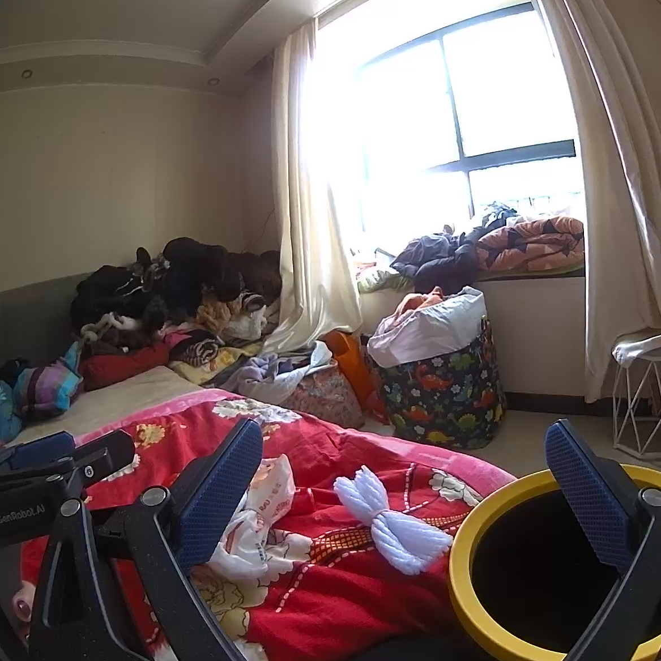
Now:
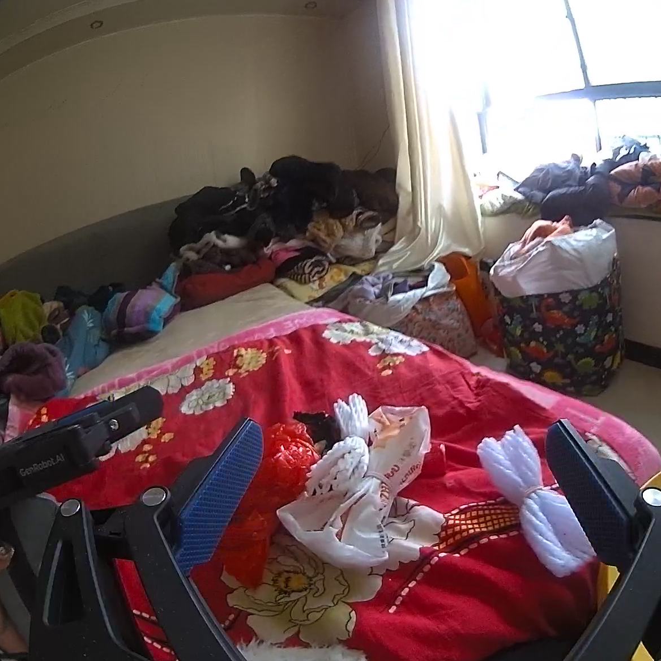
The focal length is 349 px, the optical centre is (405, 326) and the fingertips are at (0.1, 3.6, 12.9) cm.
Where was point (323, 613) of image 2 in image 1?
[224, 614]
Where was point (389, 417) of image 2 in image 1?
[261, 466]
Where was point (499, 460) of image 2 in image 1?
[351, 493]
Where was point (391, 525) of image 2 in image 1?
[271, 549]
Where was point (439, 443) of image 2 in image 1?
[306, 488]
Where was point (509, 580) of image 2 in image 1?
[369, 583]
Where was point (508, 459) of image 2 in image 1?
[358, 491]
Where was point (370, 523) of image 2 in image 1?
[250, 542]
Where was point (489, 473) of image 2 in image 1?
[346, 505]
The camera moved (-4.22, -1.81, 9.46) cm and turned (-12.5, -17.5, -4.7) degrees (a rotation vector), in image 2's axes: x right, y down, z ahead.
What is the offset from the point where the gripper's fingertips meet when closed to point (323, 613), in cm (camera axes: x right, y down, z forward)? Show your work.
In image 1: (224, 614)
Lens distortion: too large to triangulate
Estimated depth ≈ 17.7 cm
Right of the camera ≈ -5.8 cm
Down from the camera ≈ 20.1 cm
Offset = (right, down, depth) - fingertips = (-5.8, 20.1, 17.7) - (0.1, 3.6, 12.9) = (-5.9, 16.5, 4.8) cm
Between the fingers? no
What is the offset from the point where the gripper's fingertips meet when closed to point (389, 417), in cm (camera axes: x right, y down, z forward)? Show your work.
In image 1: (261, 466)
Lens distortion: too large to triangulate
Estimated depth ≈ 32.5 cm
Right of the camera ≈ -1.5 cm
Down from the camera ≈ 8.7 cm
Offset = (right, down, depth) - fingertips = (-1.5, 8.7, 32.5) - (0.1, 3.6, 12.9) = (-1.6, 5.1, 19.6) cm
Between the fingers? no
